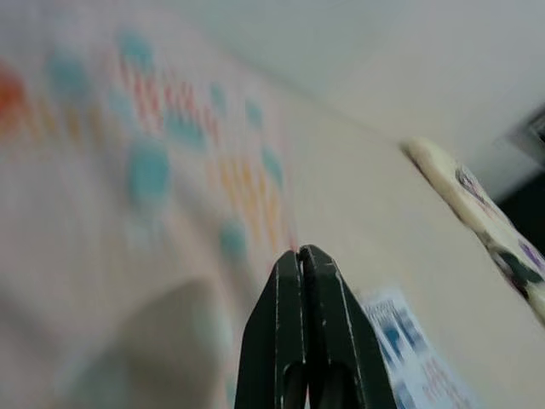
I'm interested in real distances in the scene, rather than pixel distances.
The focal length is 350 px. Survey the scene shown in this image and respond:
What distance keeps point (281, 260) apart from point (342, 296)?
21mm

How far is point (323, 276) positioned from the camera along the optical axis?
3.41 inches

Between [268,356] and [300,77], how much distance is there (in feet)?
2.79

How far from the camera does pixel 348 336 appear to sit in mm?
71

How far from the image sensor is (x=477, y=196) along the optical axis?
1124 mm

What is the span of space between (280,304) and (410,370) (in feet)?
1.22

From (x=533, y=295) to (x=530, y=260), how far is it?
0.14 m

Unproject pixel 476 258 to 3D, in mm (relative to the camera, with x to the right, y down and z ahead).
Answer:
(514, 142, 884)

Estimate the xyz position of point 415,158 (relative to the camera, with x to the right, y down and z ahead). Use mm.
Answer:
(444, -142, 1103)

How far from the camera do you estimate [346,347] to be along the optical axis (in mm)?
69

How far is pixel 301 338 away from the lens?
0.235 feet

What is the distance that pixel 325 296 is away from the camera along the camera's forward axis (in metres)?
0.08

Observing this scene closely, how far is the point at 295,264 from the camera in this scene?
95 millimetres

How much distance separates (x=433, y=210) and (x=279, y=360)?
937mm

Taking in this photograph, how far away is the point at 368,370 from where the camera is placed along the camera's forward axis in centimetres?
6.6

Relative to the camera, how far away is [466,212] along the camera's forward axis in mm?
990

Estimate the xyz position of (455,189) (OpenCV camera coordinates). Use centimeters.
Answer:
(53.1, -4.1, 102.2)
